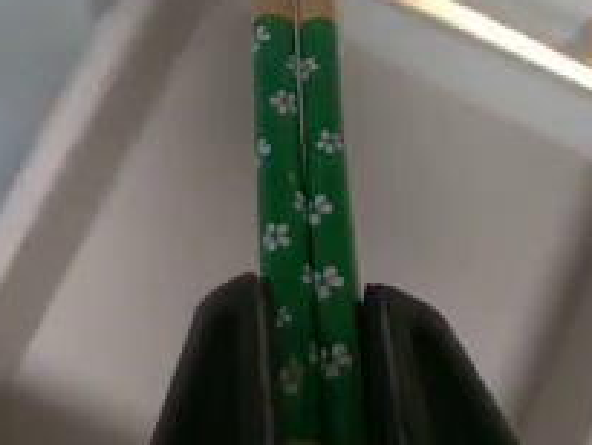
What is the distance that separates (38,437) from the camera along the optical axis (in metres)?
0.600

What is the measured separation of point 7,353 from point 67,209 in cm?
9.8

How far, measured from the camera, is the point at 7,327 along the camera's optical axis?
1.763 ft

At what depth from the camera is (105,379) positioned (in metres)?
0.616

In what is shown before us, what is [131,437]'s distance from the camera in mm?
604

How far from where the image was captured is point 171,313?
0.628 m

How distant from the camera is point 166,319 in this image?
0.628 metres

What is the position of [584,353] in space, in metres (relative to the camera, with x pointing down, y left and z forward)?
(0.081, -0.173, 0.577)

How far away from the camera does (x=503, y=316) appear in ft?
2.139

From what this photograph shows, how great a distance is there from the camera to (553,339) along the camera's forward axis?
2.110ft

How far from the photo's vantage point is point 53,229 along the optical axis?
0.535 meters

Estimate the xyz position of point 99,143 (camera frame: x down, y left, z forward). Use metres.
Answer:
(-0.044, 0.114, 0.548)

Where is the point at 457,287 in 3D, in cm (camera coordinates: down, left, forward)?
(4.6, -10.9, 65.5)
